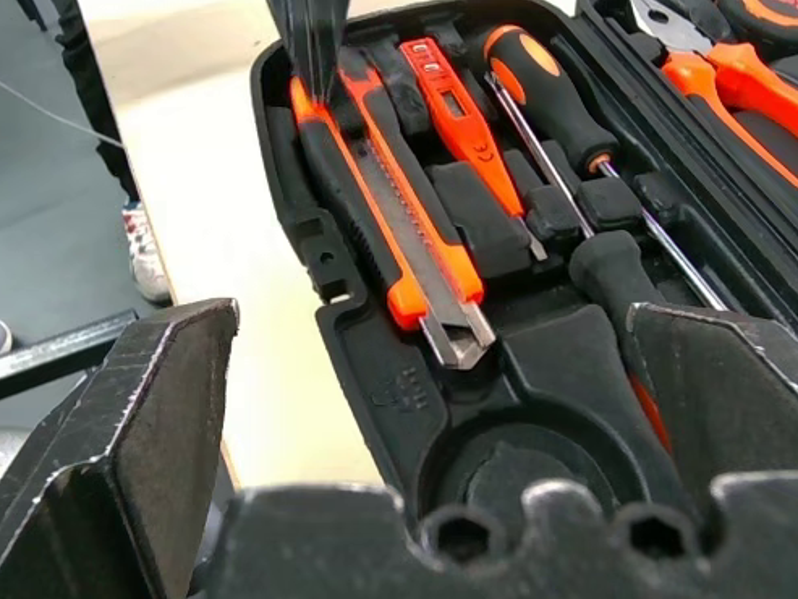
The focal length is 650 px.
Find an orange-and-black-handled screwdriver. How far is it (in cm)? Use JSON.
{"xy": [462, 127], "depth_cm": 24.5}
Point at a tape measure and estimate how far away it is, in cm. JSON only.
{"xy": [779, 4], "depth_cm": 28.0}
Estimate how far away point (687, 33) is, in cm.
27.4
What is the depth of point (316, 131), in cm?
23.5
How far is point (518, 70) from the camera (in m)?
0.262
